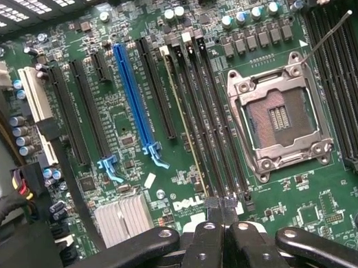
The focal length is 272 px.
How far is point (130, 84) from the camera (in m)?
0.231
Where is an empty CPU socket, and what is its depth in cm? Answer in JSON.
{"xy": [278, 116], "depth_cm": 23.4}
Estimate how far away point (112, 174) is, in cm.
22.9
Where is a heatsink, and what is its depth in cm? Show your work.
Position in the image: (123, 216)
Endpoints: (100, 228), (148, 210)
Size in pixels = √((148 − 100)² + (228 − 210)²) = 51 px
Actual size ≈ 4.5 cm
Distance = focal length × actual size ÷ size in pixels = 272 × 4.5 ÷ 51 = 24.0 cm
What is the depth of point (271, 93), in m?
0.232
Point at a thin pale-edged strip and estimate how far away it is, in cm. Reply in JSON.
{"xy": [185, 124], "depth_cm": 22.0}
